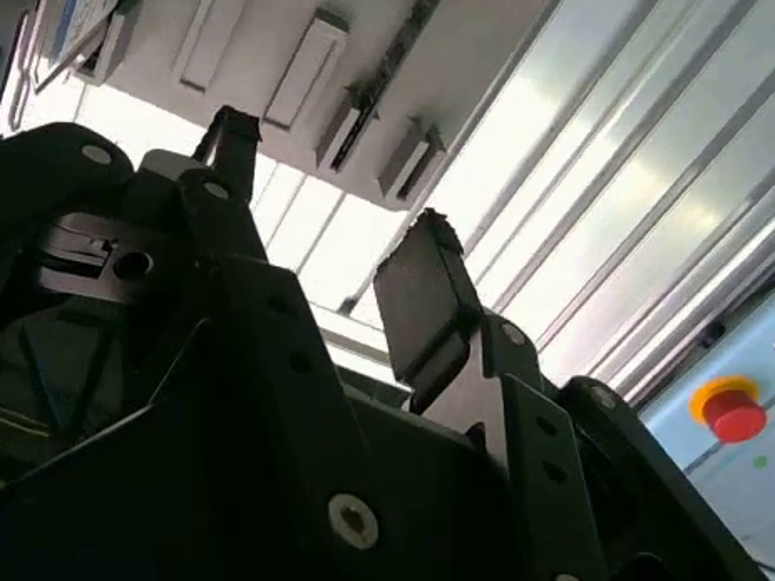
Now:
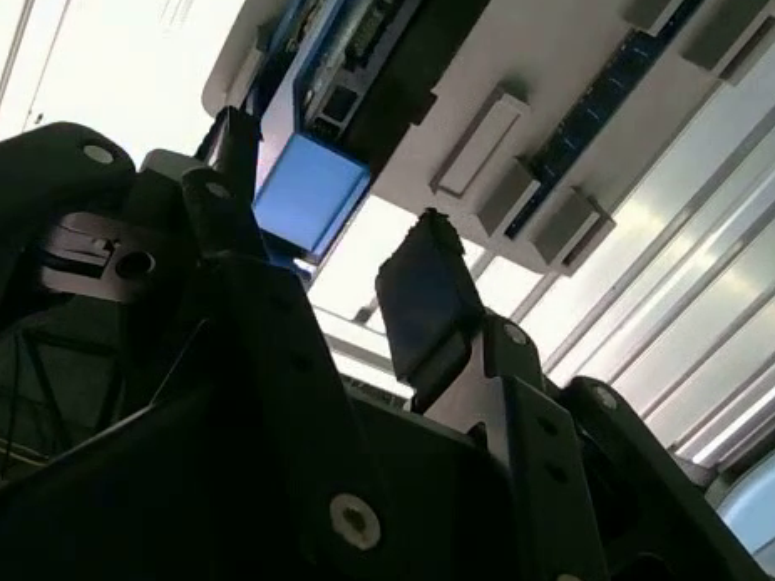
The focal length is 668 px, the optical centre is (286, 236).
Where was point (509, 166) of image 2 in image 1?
[340, 98]
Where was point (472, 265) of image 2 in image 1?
[325, 204]
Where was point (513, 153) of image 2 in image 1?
[342, 83]
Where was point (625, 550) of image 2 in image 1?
on the gripper
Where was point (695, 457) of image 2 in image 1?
hidden
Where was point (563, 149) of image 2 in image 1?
[381, 76]
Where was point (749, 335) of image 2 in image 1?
[626, 275]
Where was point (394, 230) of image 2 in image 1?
hidden
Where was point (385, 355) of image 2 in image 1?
hidden
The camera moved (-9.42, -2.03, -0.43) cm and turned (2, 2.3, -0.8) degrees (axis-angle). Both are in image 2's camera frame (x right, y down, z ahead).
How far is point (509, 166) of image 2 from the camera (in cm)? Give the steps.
In image 1: (340, 98)
Lens distortion: small
With the camera's turn undone = (340, 98) rotated by (-2, -2.3, 0.8) degrees = (315, 123)
Shift in x = 315 - 509 = -194 px
Pixels from centre = 315 - 286 = 29 px
Depth = (focal length × move right - pixels from centre × move ahead) / shift = (668 × (-9.42) - 29 × (-0.43)) / (-194) = (-6292.56 - (-12.47)) / (-194) = -6280.09 / (-194) = 32.4 cm
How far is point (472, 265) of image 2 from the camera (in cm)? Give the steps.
In image 1: (325, 204)
Lens distortion: small
With the camera's turn undone = (325, 204) rotated by (-2, -2.3, 0.8) degrees = (298, 228)
Shift in x = 298 - 472 = -174 px
Pixels from centre = 298 - 286 = 12 px
Depth = (focal length × move right - pixels from centre × move ahead) / shift = (668 × (-9.42) - 12 × (-0.43)) / (-174) = (-6292.56 - (-5.16)) / (-174) = -6287.4 / (-174) = 36.1 cm
